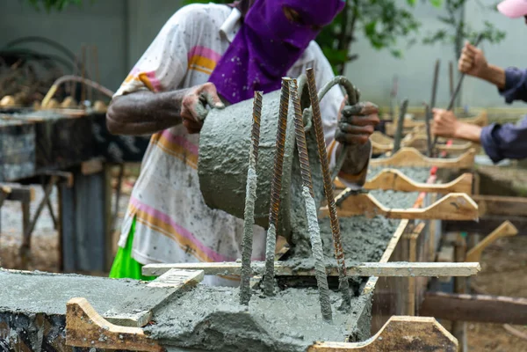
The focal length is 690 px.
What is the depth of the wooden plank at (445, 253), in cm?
568.0
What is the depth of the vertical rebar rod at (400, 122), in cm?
422.7
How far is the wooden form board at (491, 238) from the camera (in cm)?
478.1
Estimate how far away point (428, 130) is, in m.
4.863
